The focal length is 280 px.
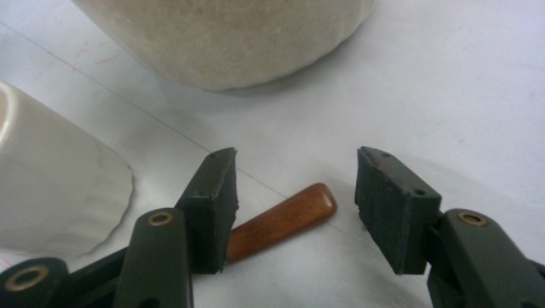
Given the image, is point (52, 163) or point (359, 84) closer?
point (52, 163)

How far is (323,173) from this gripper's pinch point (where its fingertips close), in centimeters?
2.4

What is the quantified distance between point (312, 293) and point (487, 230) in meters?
0.07

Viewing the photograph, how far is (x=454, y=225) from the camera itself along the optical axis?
0.06 m

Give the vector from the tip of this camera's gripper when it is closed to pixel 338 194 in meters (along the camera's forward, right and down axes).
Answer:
(0.012, 0.021, 0.012)

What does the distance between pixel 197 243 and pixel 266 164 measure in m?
0.07

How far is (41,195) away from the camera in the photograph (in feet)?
0.34

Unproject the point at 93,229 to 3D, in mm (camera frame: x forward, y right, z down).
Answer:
(130, -84, 36)

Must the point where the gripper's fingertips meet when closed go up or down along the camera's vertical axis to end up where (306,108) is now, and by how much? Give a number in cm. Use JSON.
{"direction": "up", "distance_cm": 3.1}

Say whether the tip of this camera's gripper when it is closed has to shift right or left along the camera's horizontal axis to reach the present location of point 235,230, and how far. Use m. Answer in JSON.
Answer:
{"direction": "left", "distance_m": 0.025}

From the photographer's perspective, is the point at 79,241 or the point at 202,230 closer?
the point at 202,230

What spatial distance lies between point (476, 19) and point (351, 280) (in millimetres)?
148

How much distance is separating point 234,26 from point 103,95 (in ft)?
0.47

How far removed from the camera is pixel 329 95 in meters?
0.15

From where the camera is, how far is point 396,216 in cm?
7.3

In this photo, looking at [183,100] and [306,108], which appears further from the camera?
[183,100]

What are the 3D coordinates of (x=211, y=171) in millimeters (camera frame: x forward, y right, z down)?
(86, -19, 5)

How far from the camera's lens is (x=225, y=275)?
0.12 m

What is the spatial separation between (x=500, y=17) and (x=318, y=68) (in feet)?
0.31

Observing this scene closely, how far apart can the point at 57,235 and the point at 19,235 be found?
0.01m

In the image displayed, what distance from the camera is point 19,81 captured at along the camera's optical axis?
0.795 ft

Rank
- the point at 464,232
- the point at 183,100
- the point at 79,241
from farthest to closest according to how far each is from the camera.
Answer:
the point at 183,100 → the point at 79,241 → the point at 464,232

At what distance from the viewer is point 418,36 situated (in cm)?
15.1

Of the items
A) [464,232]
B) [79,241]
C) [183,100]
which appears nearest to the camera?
[464,232]

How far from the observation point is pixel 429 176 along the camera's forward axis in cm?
11.8

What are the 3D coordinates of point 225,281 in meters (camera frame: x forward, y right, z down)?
(0.120, -0.020, 0.055)

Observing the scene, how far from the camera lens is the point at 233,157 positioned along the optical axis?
9.8cm
